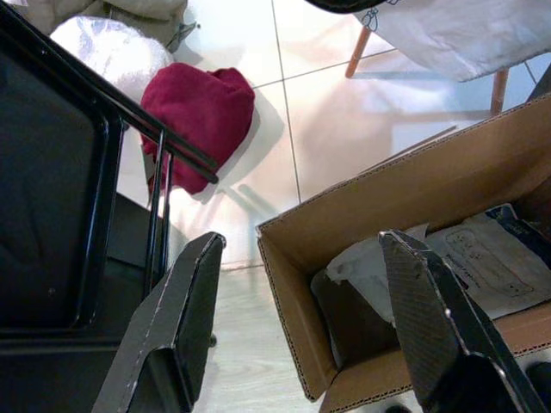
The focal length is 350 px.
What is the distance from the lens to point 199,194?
90.1 centimetres

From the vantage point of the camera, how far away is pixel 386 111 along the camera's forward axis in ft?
2.783

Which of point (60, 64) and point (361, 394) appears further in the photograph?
point (60, 64)

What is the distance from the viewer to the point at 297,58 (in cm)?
97.3

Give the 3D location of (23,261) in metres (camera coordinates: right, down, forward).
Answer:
(-0.307, 0.067, 0.417)

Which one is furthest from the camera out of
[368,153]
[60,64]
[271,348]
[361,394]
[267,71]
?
[267,71]

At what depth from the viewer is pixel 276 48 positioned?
1.004 metres

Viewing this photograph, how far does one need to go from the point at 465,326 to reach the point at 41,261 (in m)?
0.505

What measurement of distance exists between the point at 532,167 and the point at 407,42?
0.955 ft

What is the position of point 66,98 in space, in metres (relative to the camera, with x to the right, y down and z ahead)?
(-0.322, -0.162, 0.526)

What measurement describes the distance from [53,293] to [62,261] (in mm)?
44

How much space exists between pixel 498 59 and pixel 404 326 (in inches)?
25.49

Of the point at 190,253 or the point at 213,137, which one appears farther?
the point at 213,137

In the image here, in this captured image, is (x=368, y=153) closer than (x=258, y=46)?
Yes

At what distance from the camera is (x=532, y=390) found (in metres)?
0.061

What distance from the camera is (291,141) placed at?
89.1 cm

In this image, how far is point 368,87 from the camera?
0.883m

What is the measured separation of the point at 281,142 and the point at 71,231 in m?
0.540

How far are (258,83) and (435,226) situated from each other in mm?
626

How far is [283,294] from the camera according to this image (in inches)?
14.35

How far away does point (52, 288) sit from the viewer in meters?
0.448

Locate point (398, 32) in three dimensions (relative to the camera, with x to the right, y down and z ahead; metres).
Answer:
(0.202, -0.294, 0.593)

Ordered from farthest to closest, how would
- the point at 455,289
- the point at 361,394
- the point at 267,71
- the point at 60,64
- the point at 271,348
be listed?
the point at 267,71
the point at 271,348
the point at 60,64
the point at 361,394
the point at 455,289
